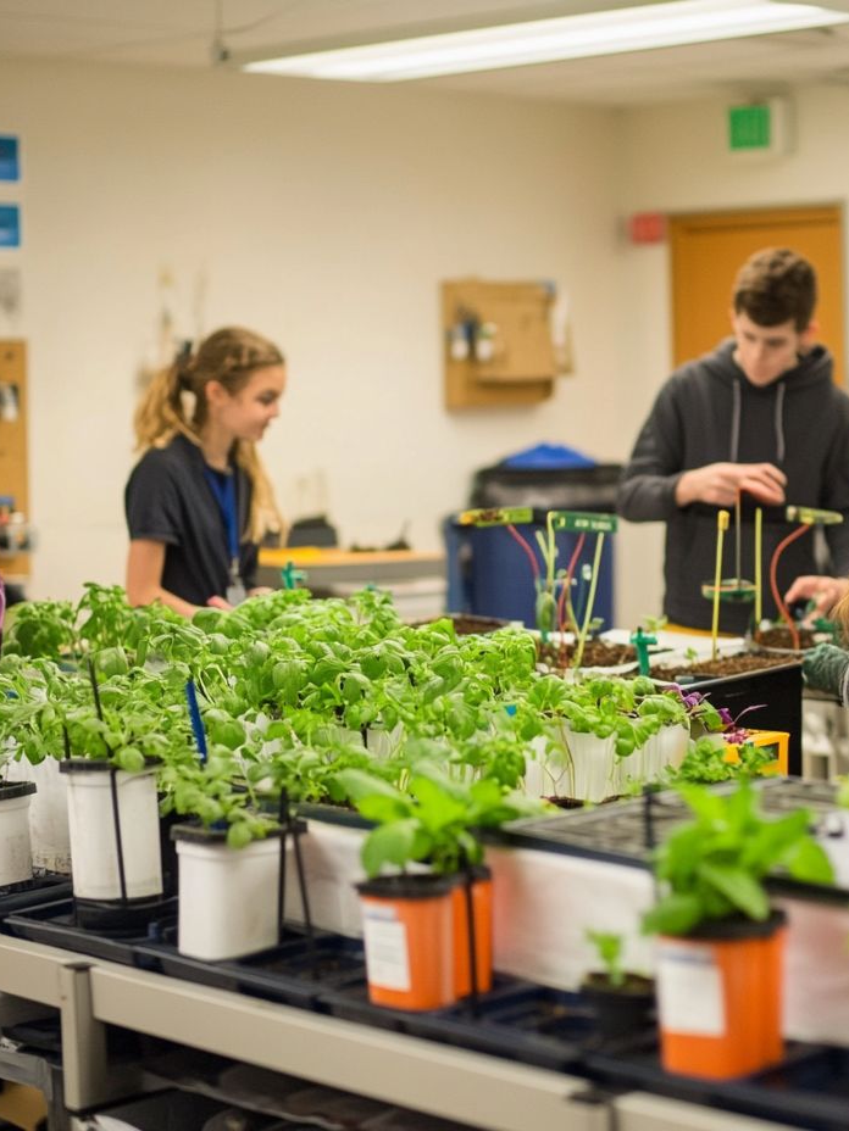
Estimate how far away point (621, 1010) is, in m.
1.788
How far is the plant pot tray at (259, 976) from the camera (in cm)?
207.2
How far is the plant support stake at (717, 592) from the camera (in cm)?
394.5
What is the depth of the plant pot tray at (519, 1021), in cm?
185.9
